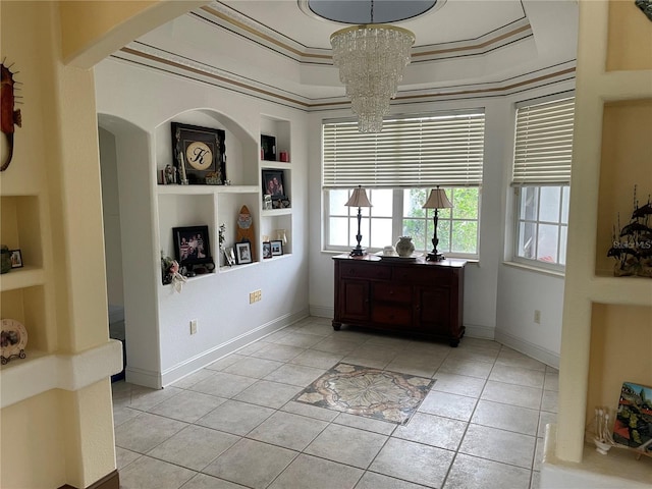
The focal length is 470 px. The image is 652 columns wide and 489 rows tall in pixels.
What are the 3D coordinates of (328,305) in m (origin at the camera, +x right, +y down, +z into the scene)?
(0.03, 0.75, 5.86)

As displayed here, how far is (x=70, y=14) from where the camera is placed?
2092mm

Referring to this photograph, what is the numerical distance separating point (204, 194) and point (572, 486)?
3521 millimetres

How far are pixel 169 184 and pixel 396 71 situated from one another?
1973 mm

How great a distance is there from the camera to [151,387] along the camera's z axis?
380 cm

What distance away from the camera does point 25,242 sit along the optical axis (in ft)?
7.38

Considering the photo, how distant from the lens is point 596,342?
1.38 meters

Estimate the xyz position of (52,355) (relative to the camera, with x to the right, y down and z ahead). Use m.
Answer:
(-1.30, 0.53, 2.25)

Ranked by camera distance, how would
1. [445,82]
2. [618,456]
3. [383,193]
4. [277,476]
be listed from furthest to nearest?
[383,193] → [445,82] → [277,476] → [618,456]

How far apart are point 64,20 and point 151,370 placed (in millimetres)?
2637

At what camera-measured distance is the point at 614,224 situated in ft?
4.48

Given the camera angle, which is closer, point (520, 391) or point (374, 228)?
point (520, 391)

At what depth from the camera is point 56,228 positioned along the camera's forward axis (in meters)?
2.22

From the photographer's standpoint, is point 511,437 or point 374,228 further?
point 374,228

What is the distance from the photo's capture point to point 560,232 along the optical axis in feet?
14.0

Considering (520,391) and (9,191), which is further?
(520,391)

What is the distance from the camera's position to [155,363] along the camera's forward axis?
149 inches

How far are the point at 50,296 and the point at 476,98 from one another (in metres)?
4.22

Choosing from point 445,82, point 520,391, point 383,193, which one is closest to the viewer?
point 520,391

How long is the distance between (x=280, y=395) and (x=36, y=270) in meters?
2.06

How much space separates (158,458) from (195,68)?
2.92 m

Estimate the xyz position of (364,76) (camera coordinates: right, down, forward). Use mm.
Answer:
(271, -1187, 3352)

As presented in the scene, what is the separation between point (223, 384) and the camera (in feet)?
12.7
